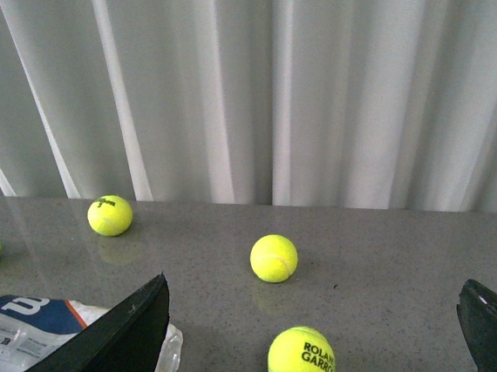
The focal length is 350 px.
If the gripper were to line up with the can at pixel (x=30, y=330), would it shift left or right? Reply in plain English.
Easy: left.
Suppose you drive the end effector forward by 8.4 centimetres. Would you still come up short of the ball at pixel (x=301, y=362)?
Yes
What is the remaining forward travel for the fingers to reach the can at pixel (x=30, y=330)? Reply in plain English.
Around 13.7 centimetres to go.
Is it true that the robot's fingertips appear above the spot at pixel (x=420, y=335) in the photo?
Yes.
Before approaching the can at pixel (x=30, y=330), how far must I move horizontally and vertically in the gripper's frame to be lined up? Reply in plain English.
Shift 23.2 centimetres left and 18.1 centimetres down.
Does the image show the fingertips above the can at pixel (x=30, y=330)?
Yes.
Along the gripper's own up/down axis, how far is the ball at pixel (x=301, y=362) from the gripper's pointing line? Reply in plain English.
22.4 centimetres down relative to the gripper axis.
